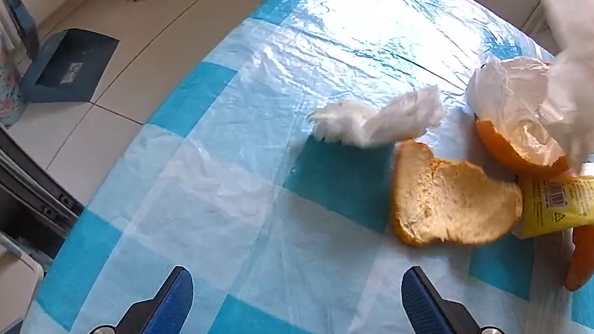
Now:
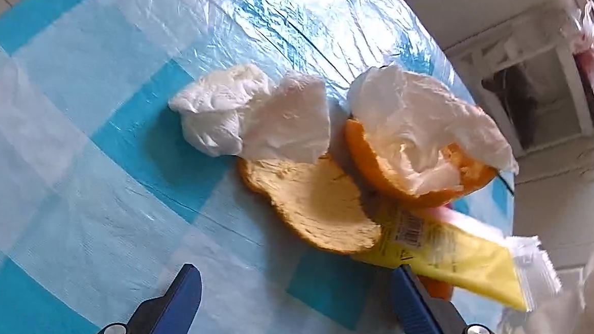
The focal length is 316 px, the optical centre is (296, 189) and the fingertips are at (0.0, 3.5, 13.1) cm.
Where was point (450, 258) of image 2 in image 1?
[593, 203]
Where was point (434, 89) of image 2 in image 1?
[529, 67]
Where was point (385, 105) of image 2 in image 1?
[498, 98]
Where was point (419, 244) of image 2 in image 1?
[566, 203]
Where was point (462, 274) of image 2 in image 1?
out of view
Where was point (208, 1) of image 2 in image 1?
[327, 57]
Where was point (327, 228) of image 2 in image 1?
[484, 218]
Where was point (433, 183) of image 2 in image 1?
[559, 149]
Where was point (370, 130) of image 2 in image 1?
[496, 124]
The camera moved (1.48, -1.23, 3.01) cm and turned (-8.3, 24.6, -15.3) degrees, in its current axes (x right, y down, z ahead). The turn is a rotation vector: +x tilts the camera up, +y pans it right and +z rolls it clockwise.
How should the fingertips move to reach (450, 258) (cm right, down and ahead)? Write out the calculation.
Same point in image 1: (593, 203)
Lens distortion: too large to triangulate
Depth by eye: about 16.3 cm
Right of the camera: about 8.8 cm
Down from the camera: about 4.0 cm
From the fingertips = (right, down, depth) - fingertips = (8.8, 4.0, 16.3) - (0.0, 3.5, 13.1) = (8.8, 0.5, 3.2) cm
Would the fingertips close on that exact spot? no
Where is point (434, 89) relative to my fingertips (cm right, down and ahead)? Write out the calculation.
Same point in image 1: (529, 67)
Lens distortion: too large to triangulate
Depth by eye: about 17.3 cm
Right of the camera: about 8.4 cm
Down from the camera: about -6.1 cm
From the fingertips = (right, down, depth) - fingertips = (8.4, -6.1, 17.3) - (0.0, 3.5, 13.1) = (8.4, -9.6, 4.2) cm
Would the fingertips close on that exact spot? no
